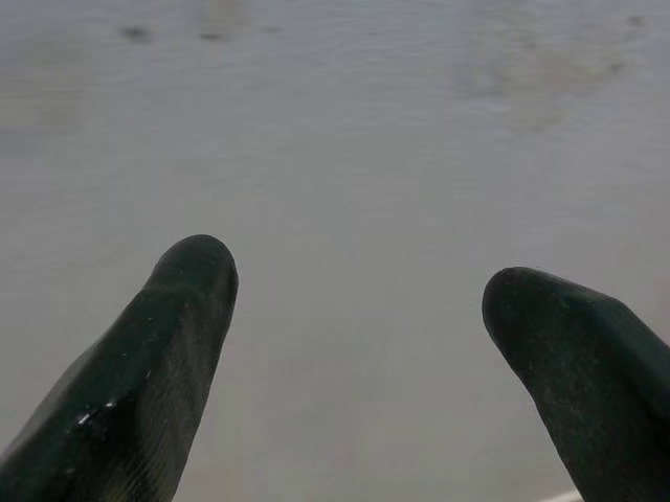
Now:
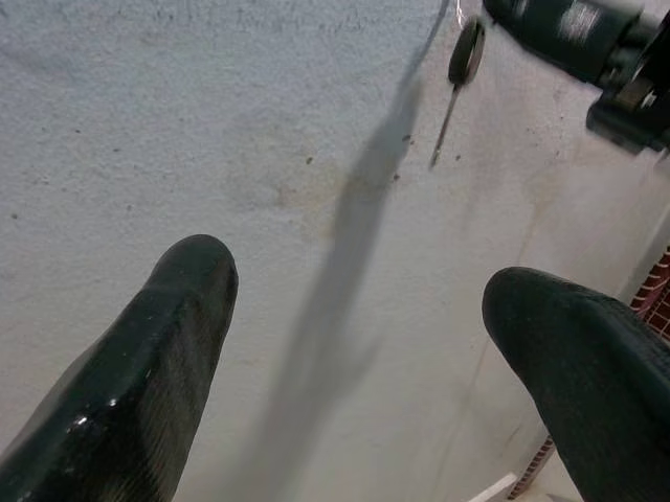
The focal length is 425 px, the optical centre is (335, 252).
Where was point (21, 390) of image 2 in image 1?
[311, 269]
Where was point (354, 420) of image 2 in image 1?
hidden
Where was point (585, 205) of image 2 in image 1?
out of view
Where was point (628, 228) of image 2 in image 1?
out of view
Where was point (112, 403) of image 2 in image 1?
on the gripper
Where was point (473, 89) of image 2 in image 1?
out of view
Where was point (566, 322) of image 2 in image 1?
on the gripper
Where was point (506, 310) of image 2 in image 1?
on the gripper
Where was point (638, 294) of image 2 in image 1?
out of view
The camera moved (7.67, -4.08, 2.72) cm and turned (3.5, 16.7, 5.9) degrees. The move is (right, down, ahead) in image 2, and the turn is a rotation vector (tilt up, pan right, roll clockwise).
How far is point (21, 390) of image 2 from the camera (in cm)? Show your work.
In image 1: (311, 269)
Lens distortion: small
Without the rotation = (311, 269) rotated by (-3.5, -16.7, -5.9) degrees = (184, 306)
Shift in x = 184 - 21 = 163 px
Pixels from centre = 184 - 335 = -151 px
Depth = (focal length × move right - pixels from centre × move ahead) / shift = (425 × 7.67 - (-151) × 2.72) / 163 = (3259.75 - (-410.72)) / 163 = 3670.47 / 163 = 22.5 cm
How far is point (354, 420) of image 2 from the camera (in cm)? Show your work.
In image 1: hidden, so can't triangulate
Estimated depth ≈ 41.8 cm
